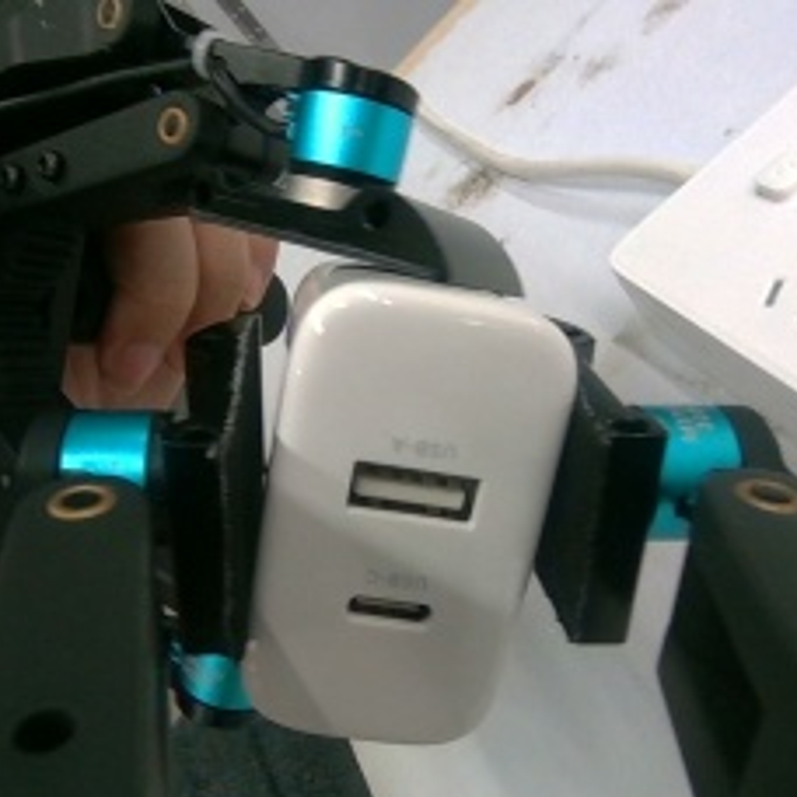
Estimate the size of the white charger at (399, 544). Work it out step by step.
Actual size ≈ 5.8 cm
Edge pixels: (364, 738), (446, 287)
Apparent size = √((446 − 364)² + (738 − 287)²) = 458 px
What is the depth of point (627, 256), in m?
0.216
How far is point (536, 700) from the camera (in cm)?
19.1
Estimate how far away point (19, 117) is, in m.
0.128
